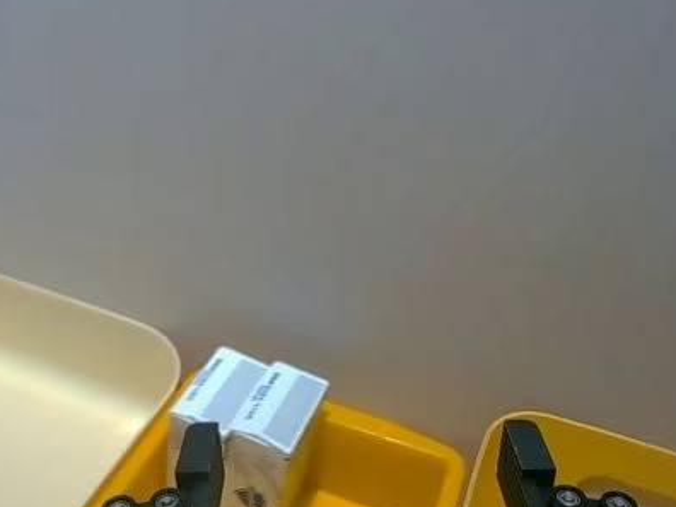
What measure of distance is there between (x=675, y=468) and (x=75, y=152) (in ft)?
1.247

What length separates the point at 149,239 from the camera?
1.342 ft

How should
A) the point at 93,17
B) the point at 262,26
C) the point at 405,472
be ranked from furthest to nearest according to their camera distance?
the point at 405,472, the point at 93,17, the point at 262,26

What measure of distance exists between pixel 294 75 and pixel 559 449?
0.811ft

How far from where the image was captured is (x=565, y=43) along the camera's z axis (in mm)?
279

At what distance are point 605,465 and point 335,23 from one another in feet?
0.897

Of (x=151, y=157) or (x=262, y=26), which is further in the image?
(x=151, y=157)

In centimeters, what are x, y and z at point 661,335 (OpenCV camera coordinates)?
(15.7, 4.0, 32.6)

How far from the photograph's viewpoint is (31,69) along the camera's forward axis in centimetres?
37.5

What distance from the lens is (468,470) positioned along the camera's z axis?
40.4 centimetres

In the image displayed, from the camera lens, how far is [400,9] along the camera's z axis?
0.295 metres

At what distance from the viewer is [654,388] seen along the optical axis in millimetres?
341

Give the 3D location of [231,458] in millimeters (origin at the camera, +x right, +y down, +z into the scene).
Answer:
(-58, 112, 356)

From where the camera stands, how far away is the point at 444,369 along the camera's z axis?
38.1cm

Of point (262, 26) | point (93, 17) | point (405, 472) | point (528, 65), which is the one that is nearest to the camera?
point (528, 65)

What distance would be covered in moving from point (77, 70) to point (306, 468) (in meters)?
0.268

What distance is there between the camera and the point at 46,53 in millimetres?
367

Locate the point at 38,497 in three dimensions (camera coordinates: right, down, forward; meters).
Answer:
(-0.193, 0.157, 0.413)

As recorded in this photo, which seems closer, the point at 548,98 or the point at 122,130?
the point at 548,98

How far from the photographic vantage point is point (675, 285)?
312 mm

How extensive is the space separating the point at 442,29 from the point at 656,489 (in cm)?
27.0

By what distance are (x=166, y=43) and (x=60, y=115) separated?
89mm

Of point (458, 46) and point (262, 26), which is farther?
point (262, 26)
